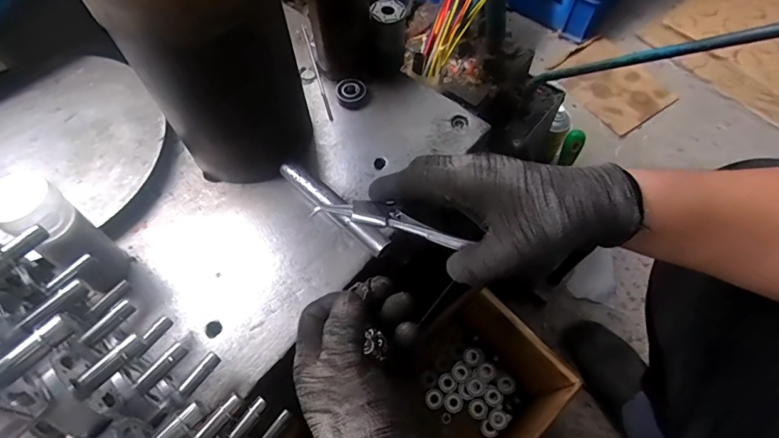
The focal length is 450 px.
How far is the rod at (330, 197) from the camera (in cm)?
44.6
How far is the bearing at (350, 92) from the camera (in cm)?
51.6
